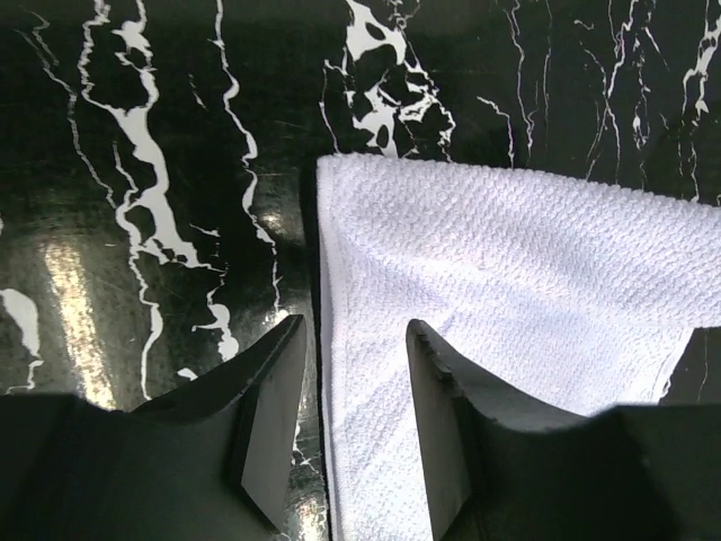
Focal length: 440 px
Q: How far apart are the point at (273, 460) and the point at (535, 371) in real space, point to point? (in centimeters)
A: Around 19.8 centimeters.
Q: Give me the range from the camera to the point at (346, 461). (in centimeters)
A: Close to 21.8 centimeters.
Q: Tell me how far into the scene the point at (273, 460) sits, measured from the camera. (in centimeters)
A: 10.1 centimeters, roughly.
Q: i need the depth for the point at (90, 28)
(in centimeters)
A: Roughly 14.8 centimeters.
